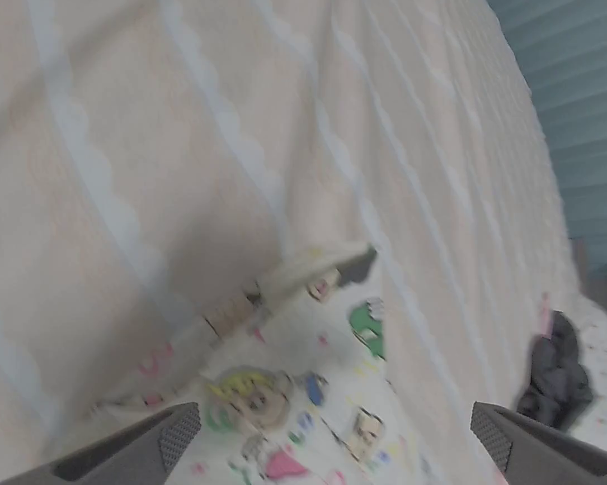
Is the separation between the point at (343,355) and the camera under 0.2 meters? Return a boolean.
True
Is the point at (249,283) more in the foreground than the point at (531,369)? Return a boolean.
True
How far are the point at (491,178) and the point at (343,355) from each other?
From the point at (491,178) to the point at (343,355) it is 0.382 meters.
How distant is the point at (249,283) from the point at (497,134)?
Measured point to point, the point at (497,134) and the point at (249,283) are 0.517 meters apart.
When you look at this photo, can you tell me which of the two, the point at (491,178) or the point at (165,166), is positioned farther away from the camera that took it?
Of the point at (491,178) and the point at (165,166), the one sitting further away is the point at (491,178).
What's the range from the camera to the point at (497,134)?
The camera is separated from the point at (497,134) by 0.439 meters.
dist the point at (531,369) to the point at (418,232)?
The segment joining the point at (531,369) and the point at (418,232) has a length of 0.473 meters.
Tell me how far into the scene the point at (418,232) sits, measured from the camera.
Along the camera's viewing axis, the point at (418,232) is 0.255 meters out.
